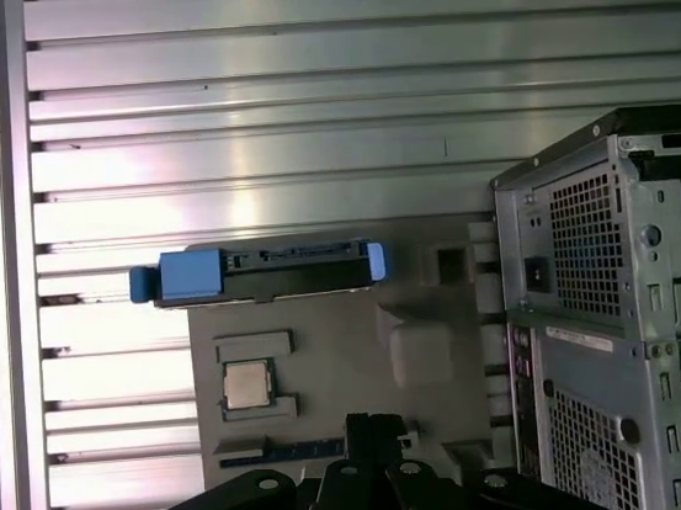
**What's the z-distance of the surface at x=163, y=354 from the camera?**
Roughly 374 mm.

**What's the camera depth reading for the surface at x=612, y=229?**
Roughly 225 mm.

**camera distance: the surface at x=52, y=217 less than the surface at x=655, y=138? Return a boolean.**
False

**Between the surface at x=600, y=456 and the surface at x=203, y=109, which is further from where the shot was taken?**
The surface at x=203, y=109.

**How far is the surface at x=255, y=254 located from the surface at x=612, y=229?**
Roughly 165 mm.

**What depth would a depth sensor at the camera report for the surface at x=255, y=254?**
Roughly 222 mm.

